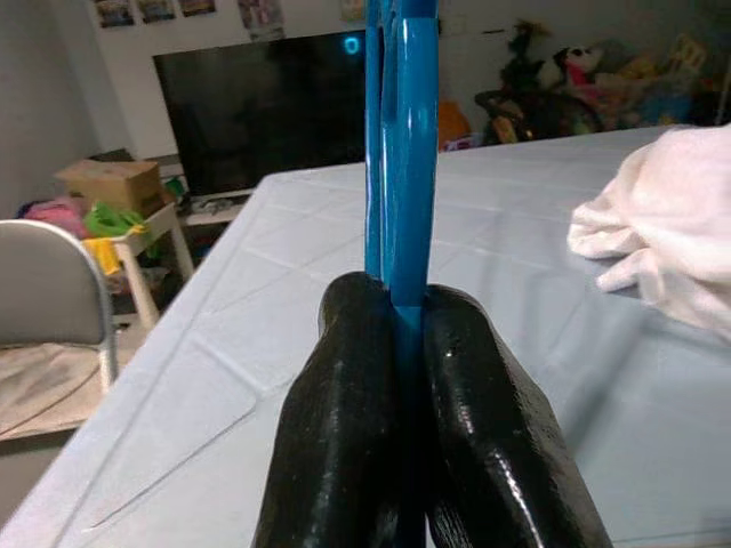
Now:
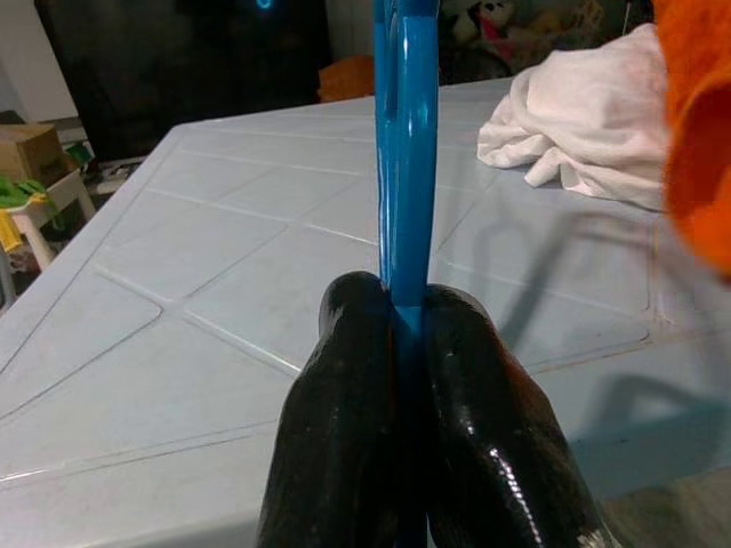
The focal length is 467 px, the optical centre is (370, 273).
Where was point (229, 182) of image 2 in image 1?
[320, 245]
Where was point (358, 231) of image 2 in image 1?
hidden
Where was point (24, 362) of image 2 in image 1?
[130, 449]
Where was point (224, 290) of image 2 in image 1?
hidden
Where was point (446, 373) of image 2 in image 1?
on the gripper
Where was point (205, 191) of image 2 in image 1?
[297, 254]
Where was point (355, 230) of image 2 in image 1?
hidden
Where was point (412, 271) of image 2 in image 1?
on the gripper
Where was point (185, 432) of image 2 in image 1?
out of view
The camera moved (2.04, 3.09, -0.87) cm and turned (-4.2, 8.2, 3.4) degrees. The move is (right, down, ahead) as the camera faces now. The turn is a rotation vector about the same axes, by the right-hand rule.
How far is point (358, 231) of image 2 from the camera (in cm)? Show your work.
Same point in image 1: hidden, so can't triangulate
Depth by eye ≈ 29.1 cm
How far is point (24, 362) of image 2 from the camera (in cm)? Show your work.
Same point in image 1: (130, 449)
Lens distortion: small
With the camera's turn undone = (130, 449) rotated by (4.2, -8.2, -3.4) degrees = (57, 441)
Shift in y = 441 − 362 = 79 px
Pixels from centre = 441 − 273 = 168 px
Depth = (focal length × move down − pixels from centre × move ahead) / shift = (467 × 3.09 − 168 × (-0.87)) / 79 = (1443.03 − (-146.16)) / 79 = 1589.19 / 79 = 20.1 cm
